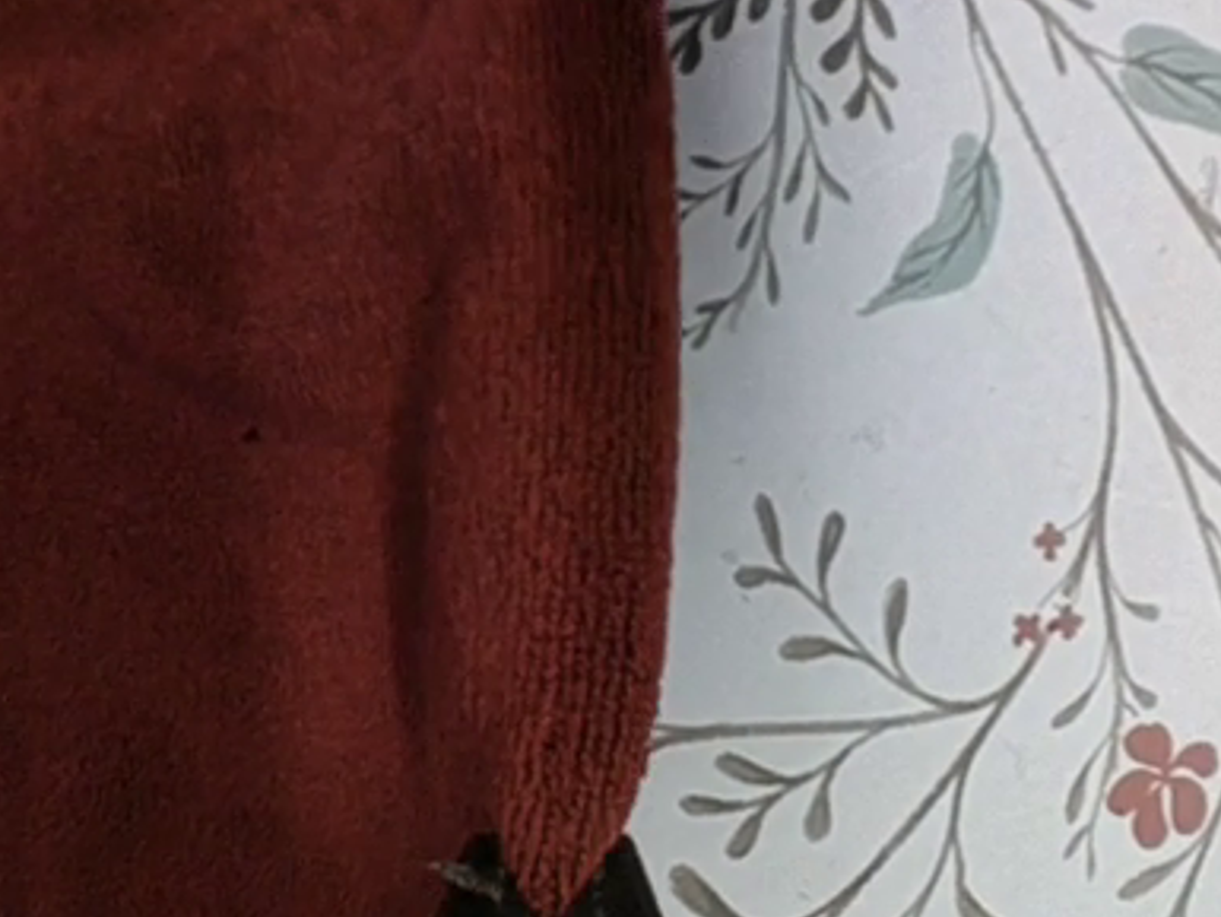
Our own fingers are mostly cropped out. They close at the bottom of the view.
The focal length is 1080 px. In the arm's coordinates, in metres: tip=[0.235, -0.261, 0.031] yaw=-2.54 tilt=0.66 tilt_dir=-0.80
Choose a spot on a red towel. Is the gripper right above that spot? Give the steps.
Red towel: at (106, 379)
Going straight down, the gripper lands at: (582, 808)
Offset right in the picture ≈ -0.061 m
Offset up in the picture ≈ 0.052 m
Picture right, in the arm's axes = (cos(yaw), sin(yaw)) = (cos(-2.54), sin(-2.54)) = (-0.824, -0.566)
Picture up, in the arm's axes = (-sin(yaw), cos(yaw)) = (0.566, -0.824)
Move = offset right × picture right + offset up × picture up = -0.061 × (-0.824, -0.566) + 0.052 × (0.566, -0.824) = (0.080, -0.008) m
Target = tip + move = (0.235, -0.261) + (0.080, -0.008) = (0.315, -0.269) m
Length of the move = √(0.080² + (-0.008)²) = 0.080 m
Lined up (within 0.02 m)? 0.080 ≥ 0.02, so no
